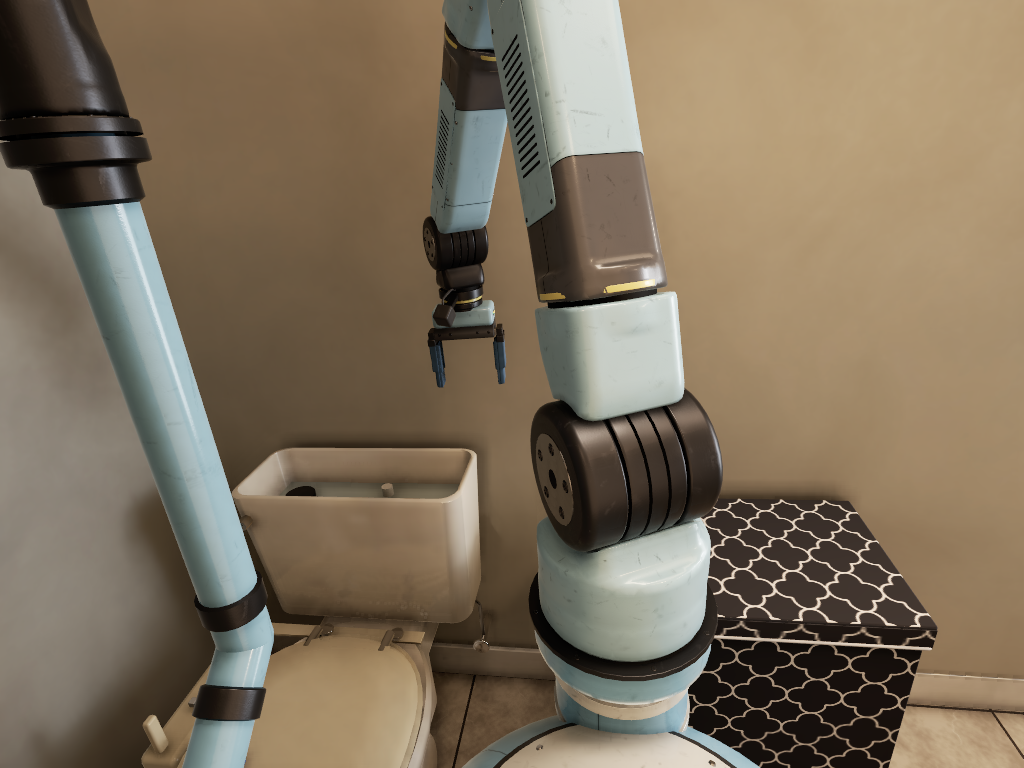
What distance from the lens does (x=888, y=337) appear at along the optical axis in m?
0.984

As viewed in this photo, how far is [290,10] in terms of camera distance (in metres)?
0.914

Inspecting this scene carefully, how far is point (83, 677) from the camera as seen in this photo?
1016 millimetres

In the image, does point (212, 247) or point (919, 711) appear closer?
point (212, 247)

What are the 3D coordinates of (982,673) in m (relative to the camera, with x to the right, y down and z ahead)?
(1.059, 0.651, 1.241)

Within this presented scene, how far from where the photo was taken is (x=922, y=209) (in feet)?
2.943

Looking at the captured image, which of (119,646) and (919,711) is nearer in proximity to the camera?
(119,646)

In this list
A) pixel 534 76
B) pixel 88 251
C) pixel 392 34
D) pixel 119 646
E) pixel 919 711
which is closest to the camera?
pixel 88 251

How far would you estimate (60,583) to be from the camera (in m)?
0.976

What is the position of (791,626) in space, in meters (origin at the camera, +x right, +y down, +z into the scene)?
(0.426, 0.370, 0.842)

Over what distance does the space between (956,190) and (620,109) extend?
0.771 m

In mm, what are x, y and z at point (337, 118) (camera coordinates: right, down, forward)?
(-307, -467, 970)

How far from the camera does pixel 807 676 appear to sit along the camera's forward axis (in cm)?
88.5

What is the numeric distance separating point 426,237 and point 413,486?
575 mm

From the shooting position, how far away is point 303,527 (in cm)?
106.8

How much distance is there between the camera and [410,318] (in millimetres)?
1100

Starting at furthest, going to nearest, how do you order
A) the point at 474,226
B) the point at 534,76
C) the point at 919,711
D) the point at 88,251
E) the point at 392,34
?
the point at 919,711, the point at 392,34, the point at 474,226, the point at 534,76, the point at 88,251

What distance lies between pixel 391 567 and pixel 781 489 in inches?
31.66

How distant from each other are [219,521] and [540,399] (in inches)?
33.84

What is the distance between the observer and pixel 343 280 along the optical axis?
3.571 ft

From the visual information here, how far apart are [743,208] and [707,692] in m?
0.820

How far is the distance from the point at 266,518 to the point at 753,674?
91.2cm

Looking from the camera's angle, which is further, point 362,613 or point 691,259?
point 362,613
